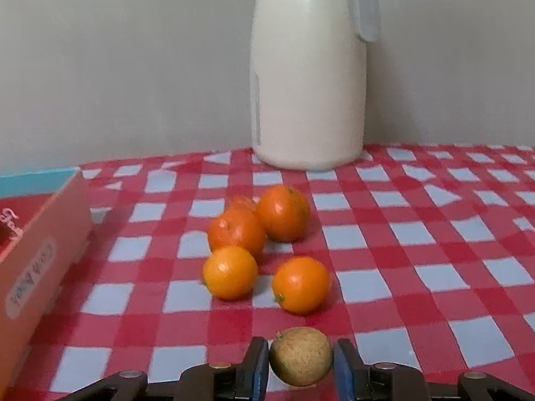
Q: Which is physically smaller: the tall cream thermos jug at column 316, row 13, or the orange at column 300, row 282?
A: orange
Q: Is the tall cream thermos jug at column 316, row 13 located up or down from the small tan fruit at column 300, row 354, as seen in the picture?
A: up
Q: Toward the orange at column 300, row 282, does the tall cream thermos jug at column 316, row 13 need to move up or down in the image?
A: down
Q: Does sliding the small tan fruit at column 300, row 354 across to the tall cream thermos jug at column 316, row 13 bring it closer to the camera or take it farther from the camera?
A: farther
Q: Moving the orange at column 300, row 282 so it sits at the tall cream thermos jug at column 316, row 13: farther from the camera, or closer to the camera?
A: farther
